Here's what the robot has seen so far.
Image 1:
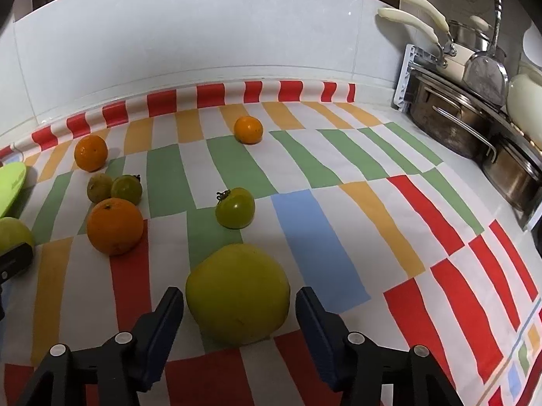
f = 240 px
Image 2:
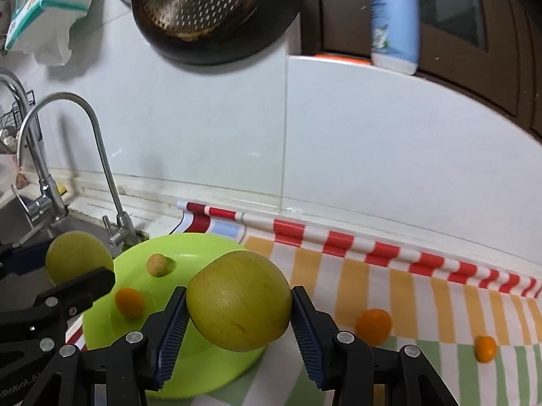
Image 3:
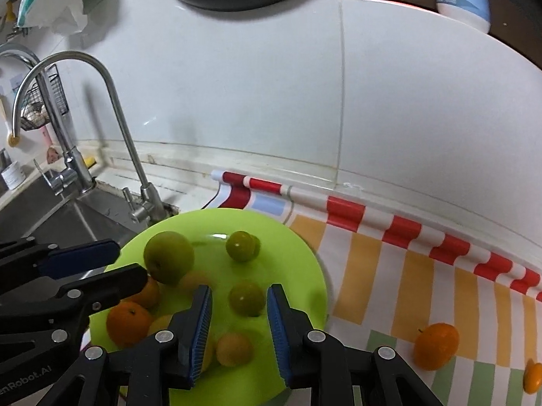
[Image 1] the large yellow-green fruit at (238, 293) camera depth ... 0.096 metres.
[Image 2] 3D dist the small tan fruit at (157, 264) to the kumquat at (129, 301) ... 0.064 metres.
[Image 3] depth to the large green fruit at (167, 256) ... 0.203 metres.
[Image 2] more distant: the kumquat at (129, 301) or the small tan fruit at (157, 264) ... The small tan fruit.
